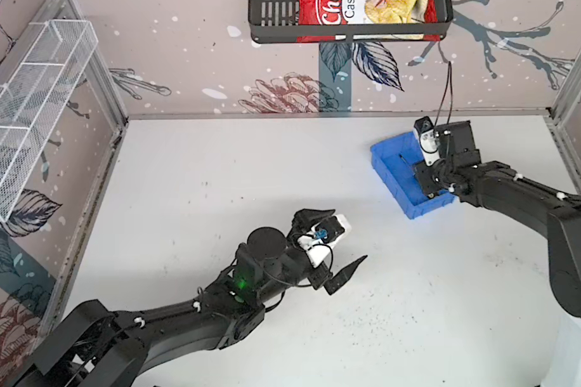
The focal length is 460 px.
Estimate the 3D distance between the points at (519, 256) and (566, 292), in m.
0.443
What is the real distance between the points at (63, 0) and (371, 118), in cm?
78.3
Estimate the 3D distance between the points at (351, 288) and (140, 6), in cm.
76.3
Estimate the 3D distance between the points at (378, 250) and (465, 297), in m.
0.193
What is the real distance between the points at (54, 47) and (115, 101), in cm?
30.0
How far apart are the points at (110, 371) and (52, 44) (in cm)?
73.2
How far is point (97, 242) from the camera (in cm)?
100.9
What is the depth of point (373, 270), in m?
0.947
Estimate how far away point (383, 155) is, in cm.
111.7
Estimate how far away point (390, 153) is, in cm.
111.8
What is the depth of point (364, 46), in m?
1.132
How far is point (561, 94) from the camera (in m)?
1.217
